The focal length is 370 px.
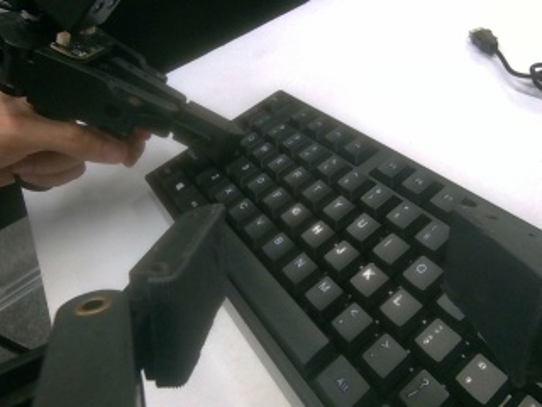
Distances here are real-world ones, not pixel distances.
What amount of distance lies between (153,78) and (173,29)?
27.5 cm

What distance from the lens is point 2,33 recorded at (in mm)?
192

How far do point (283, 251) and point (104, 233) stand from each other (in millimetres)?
147

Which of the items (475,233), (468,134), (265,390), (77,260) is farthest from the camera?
(77,260)

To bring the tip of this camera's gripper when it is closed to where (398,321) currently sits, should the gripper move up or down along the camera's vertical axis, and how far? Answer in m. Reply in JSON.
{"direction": "down", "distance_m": 0.042}

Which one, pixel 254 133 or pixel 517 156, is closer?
pixel 517 156

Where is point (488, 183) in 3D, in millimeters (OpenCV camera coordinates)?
(128, -12, 206)

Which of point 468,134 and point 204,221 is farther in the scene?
point 468,134

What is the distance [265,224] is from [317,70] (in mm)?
203

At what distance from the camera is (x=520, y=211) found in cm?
18.8

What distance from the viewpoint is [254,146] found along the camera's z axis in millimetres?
255

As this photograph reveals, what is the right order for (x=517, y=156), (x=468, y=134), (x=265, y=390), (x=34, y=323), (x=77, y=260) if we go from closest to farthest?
(x=265, y=390) < (x=517, y=156) < (x=468, y=134) < (x=77, y=260) < (x=34, y=323)

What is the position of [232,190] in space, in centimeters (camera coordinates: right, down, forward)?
(-2.3, -0.8, 23.1)

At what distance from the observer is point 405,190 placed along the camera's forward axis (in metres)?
0.19

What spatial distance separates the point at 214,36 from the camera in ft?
1.61

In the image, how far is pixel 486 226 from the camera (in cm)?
7.9

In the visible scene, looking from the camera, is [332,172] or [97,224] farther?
[97,224]

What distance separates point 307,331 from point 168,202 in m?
0.14

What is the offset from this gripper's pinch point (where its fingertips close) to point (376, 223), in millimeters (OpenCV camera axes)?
(35, 3, 70)

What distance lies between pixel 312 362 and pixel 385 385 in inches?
1.18

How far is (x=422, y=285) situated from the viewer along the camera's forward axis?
0.15 m

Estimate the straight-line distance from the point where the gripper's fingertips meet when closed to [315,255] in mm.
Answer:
75

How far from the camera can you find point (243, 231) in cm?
21.0

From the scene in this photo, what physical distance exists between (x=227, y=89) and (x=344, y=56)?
11.7 cm

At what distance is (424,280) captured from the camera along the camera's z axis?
15.5 centimetres

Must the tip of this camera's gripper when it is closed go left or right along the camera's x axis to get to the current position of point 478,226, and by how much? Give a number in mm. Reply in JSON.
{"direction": "right", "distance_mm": 29}

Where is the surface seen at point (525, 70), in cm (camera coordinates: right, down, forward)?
(19.6, -10.3, 26.6)
